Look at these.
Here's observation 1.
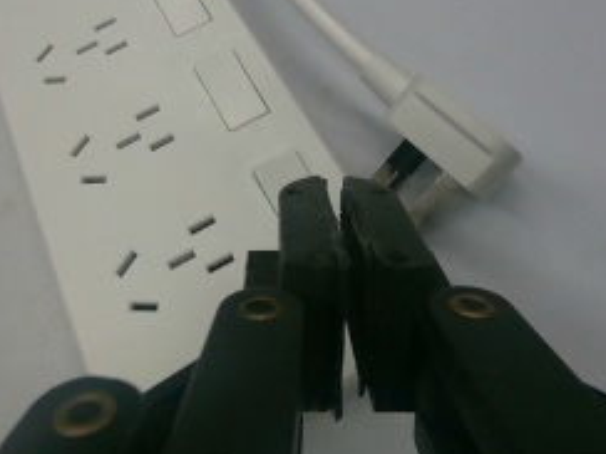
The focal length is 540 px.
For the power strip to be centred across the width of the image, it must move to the right.
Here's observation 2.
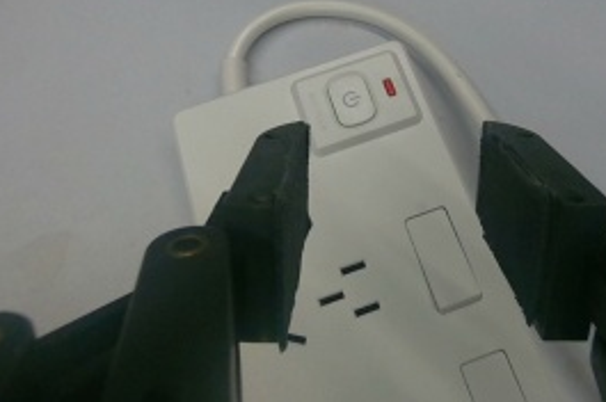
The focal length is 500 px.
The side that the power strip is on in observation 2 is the right.
